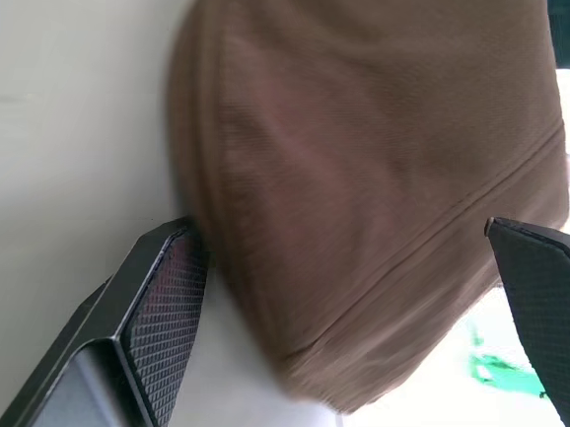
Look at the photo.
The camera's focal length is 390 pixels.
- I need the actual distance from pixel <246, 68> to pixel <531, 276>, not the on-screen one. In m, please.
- 0.075 m
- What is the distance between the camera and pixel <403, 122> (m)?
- 0.105 m
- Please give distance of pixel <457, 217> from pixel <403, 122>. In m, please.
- 0.034 m
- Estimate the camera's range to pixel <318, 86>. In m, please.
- 0.092 m
